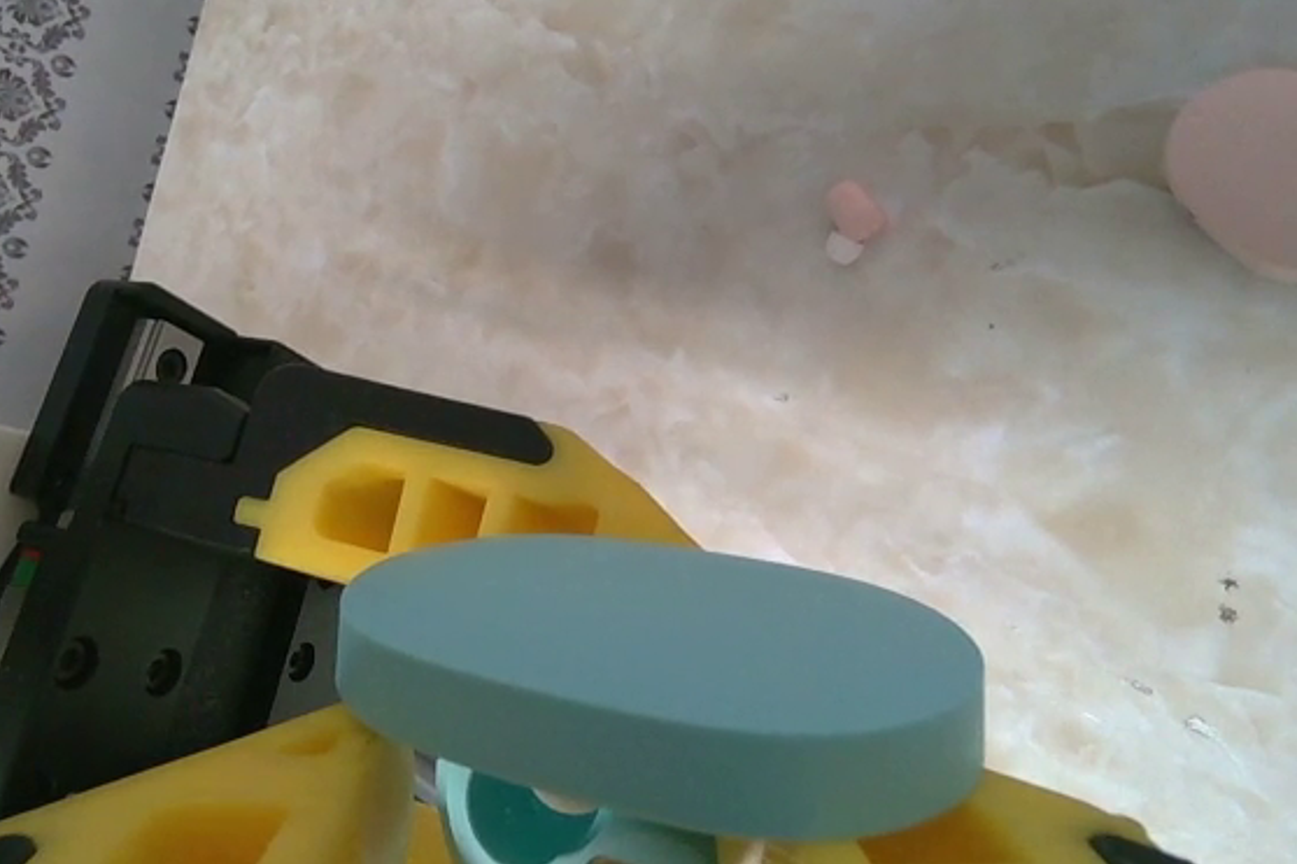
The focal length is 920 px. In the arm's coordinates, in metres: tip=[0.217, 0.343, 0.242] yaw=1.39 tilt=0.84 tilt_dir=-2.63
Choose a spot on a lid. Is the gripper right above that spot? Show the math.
Lid: pixel (662, 676)
Going straight down, the gripper lands at: (997, 605)
Gap right in the image ≈ 0.022 m (measured parallel to the ground, though from here the point appears left of the landing spot)
Gap up in the image ≈ 0.010 m (measured parallel to the ground, though from here the point appears below the landing spot)
Image right, in the arm's axes = (cos(yaw), sin(yaw)) = (cos(1.39), sin(1.39)) = (0.180, 0.984)
Image up, in the arm's axes = (-sin(yaw), cos(yaw)) = (-0.984, 0.180)
Move = gap right × image right + gap up × image up = 0.022 × (0.180, 0.984) + 0.010 × (-0.984, 0.180) = (-0.006, 0.023) m
New position = tip + move = (0.217, 0.343) + (-0.006, 0.023) = (0.211, 0.366) m
Length of the move = √((-0.006)² + 0.023²) = 0.024 m
Lined up (within 0.02 m)? 0.024 ≥ 0.02, so no
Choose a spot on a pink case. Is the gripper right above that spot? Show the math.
Pink case: pixel (1244, 164)
Going straight down, the gripper lands at: (997, 605)
Gap right in the image ≈ 0.073 m
Gap up in the image ≈ 0.117 m
Image right, in the arm's axes = (cos(yaw), sin(yaw)) = (cos(1.39), sin(1.39)) = (0.180, 0.984)
Image up, in the arm's axes = (-sin(yaw), cos(yaw)) = (-0.984, 0.180)
Move = gap right × image right + gap up × image up = 0.073 × (0.180, 0.984) + 0.117 × (-0.984, 0.180) = (-0.102, 0.093) m
New position = tip + move = (0.217, 0.343) + (-0.102, 0.093) = (0.115, 0.436) m
Length of the move = √((-0.102)² + 0.093²) = 0.138 m
Lined up (within 0.02 m)? 0.138 ≥ 0.02, so no
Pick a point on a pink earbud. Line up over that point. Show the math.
Pink earbud: pixel (853, 215)
Going straight down, the gripper lands at: (997, 605)
Gap right in the image ≈ -0.034 m
Gap up in the image ≈ 0.129 m
Image right, in the arm's axes = (cos(yaw), sin(yaw)) = (cos(1.39), sin(1.39)) = (0.180, 0.984)
Image up, in the arm's axes = (-sin(yaw), cos(yaw)) = (-0.984, 0.180)
Move = gap right × image right + gap up × image up = -0.034 × (0.180, 0.984) + 0.129 × (-0.984, 0.180) = (-0.133, -0.010) m
New position = tip + move = (0.217, 0.343) + (-0.133, -0.010) = (0.084, 0.333) m
Length of the move = √((-0.133)² + (-0.010)²) = 0.133 m
Lined up before the move (within 0.02 m)? 0.133 ≥ 0.02, so no
